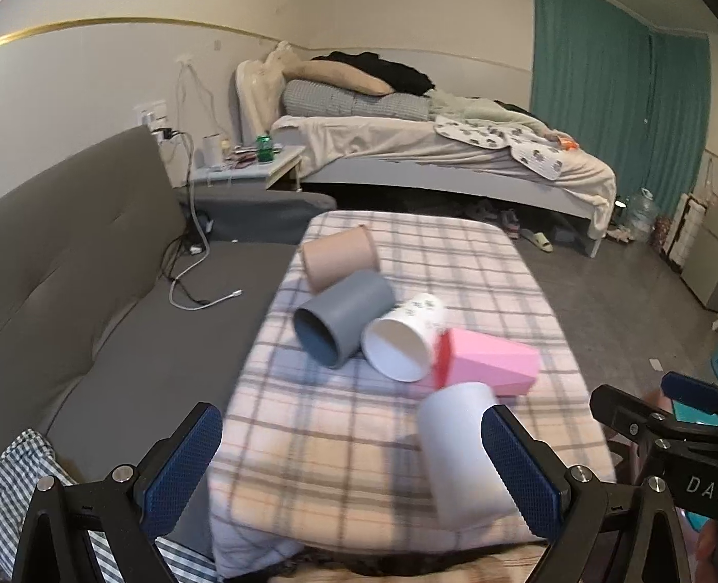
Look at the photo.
(1) Ranking the white cup at x=462, y=458 and the soft plaid cloth at x=341, y=458 by distance from the camera, which comes out farther?
Solution: The soft plaid cloth
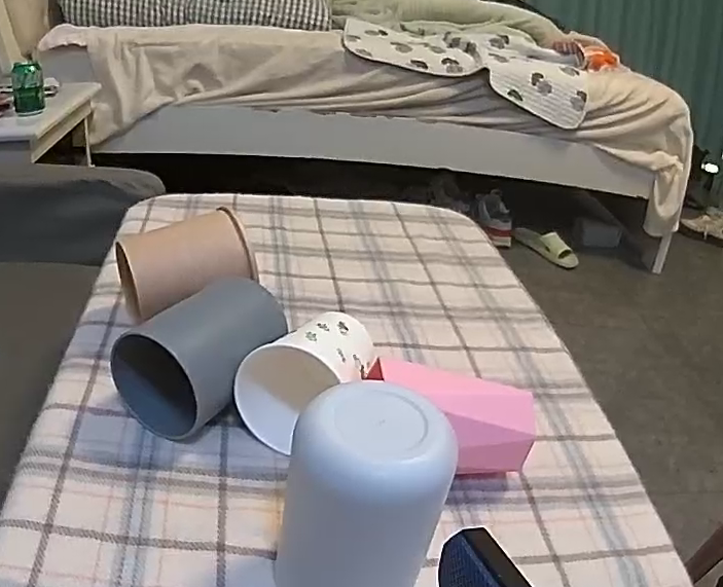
(2) Ranking the pink faceted cup at x=472, y=414 and the beige cup at x=182, y=261 by distance from the camera, which comes out farther?
Solution: The beige cup
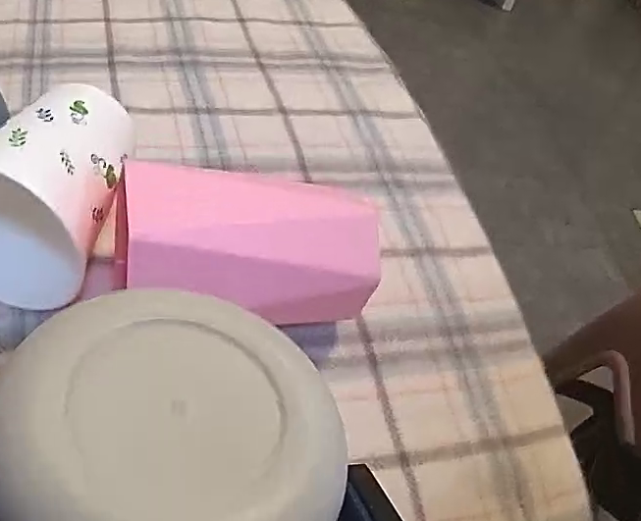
(3) Ranking pixel x=79, y=487 and the plaid blanket at x=181, y=40 by distance from the camera, which comes out farther?
Solution: The plaid blanket at x=181, y=40
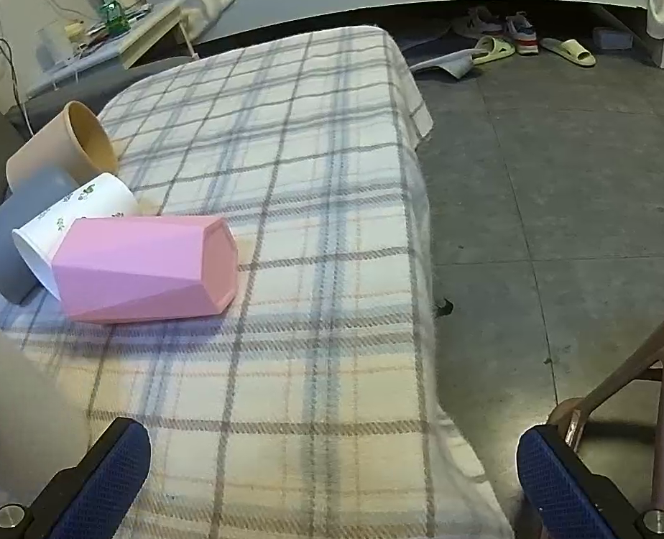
(4) Ranking pixel x=293, y=85 and pixel x=469, y=20 by distance from the camera, which comes out farther?
Solution: Pixel x=469, y=20
